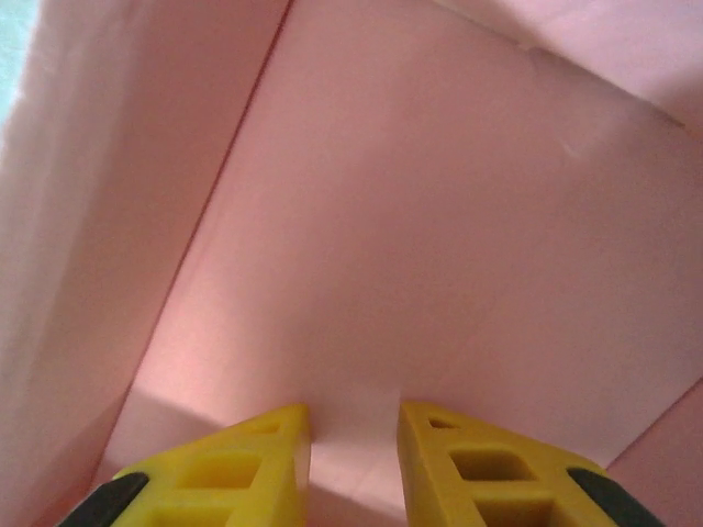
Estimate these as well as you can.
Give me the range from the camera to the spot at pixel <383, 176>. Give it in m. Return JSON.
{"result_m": 0.074}
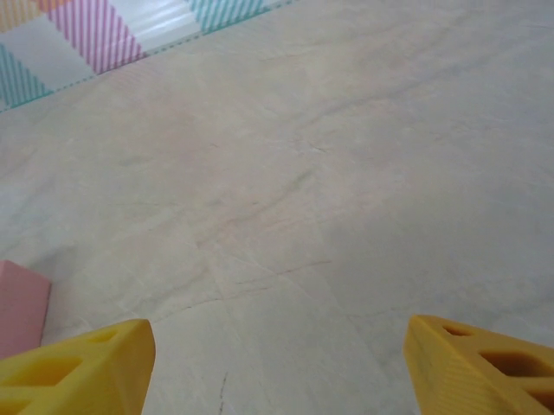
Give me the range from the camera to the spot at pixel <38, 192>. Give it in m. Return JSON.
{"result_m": 0.350}
